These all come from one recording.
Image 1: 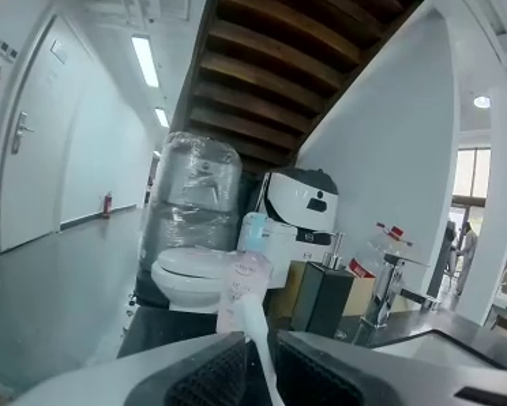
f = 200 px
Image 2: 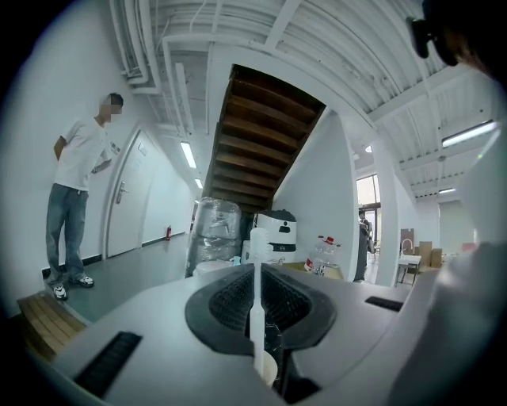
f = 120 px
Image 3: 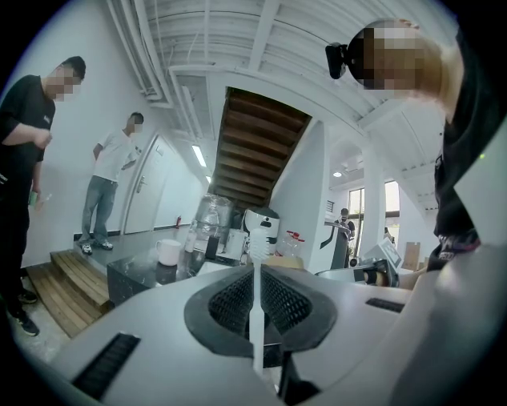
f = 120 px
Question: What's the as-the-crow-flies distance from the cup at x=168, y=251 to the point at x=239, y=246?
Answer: Approx. 0.99 metres.

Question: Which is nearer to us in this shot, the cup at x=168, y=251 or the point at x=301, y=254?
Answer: The cup at x=168, y=251.

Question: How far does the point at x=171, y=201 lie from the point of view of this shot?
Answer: Approx. 3.14 metres.

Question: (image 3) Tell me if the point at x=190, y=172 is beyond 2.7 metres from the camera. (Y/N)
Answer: Y.

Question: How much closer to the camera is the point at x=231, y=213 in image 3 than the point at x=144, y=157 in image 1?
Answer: 3.13 metres.

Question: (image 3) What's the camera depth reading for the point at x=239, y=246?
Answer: Approx. 1.33 metres.

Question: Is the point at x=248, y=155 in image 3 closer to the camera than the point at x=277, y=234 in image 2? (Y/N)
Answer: N.

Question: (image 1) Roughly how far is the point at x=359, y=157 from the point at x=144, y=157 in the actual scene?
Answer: Approx. 5.08 metres.

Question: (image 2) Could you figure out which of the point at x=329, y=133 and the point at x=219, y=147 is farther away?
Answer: The point at x=219, y=147.

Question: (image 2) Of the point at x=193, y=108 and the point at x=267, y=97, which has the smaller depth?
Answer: The point at x=267, y=97.

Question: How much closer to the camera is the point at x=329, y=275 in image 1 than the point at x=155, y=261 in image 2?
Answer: 1.48 metres.

